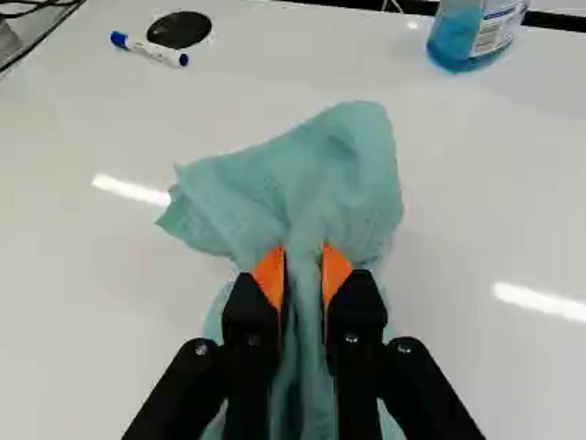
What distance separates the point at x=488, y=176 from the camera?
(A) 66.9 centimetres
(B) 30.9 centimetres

B

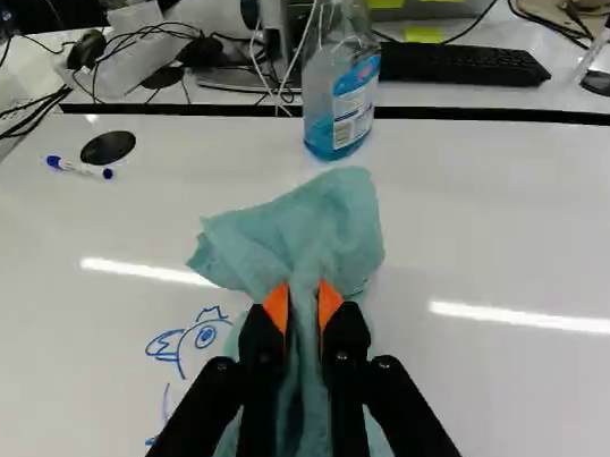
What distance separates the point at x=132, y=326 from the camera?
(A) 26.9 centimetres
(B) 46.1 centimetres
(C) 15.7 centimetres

A

